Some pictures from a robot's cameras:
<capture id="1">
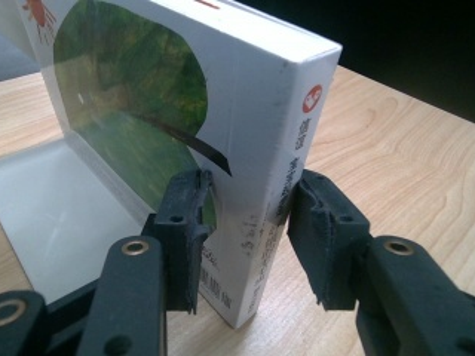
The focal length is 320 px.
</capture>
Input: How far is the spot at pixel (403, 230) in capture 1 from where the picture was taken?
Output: 21.0 cm
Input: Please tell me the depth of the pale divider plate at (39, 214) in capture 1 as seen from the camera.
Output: 17.9 cm
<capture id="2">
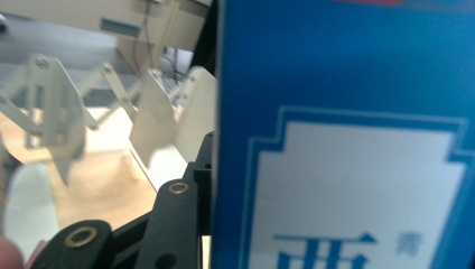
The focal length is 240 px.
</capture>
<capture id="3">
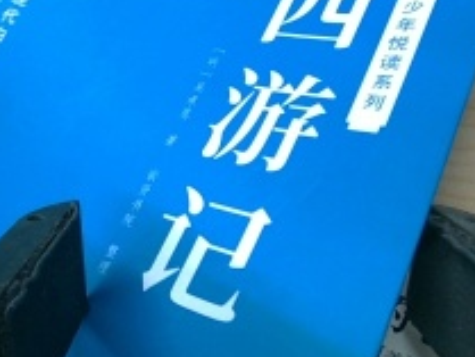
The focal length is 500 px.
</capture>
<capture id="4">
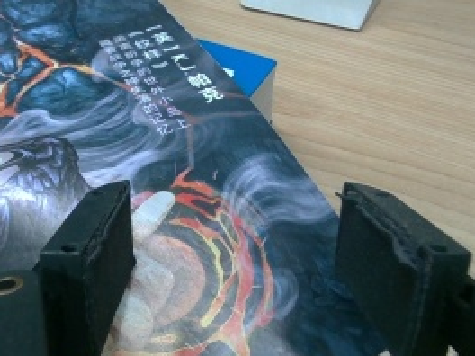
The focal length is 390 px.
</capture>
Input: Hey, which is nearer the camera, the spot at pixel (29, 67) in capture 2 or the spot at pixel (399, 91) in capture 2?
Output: the spot at pixel (399, 91) in capture 2
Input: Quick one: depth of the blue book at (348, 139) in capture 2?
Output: 5.2 cm
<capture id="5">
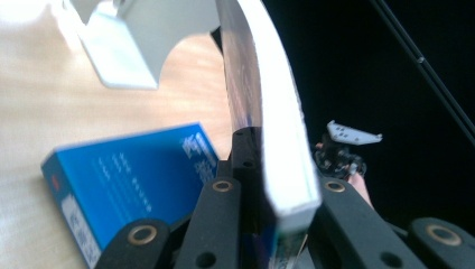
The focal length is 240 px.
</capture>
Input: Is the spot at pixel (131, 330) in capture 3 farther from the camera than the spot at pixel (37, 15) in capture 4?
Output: no
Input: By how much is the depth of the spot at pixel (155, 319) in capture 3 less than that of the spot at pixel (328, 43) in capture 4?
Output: 15.2 cm
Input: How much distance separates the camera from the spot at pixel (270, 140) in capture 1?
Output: 7.2 cm
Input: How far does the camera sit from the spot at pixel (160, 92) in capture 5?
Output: 36.6 cm
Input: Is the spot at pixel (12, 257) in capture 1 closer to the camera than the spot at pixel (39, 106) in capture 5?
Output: yes
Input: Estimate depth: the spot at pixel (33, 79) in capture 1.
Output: 29.2 cm
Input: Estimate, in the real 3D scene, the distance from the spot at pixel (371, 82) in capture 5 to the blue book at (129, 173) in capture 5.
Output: 114.0 cm
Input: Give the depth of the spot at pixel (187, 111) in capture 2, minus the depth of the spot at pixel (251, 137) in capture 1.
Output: 37.1 cm
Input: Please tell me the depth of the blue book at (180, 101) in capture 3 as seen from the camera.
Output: 11.7 cm
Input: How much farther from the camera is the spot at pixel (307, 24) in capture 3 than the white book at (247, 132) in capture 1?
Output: 2.4 cm
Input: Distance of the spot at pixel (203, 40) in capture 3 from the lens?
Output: 12.4 cm
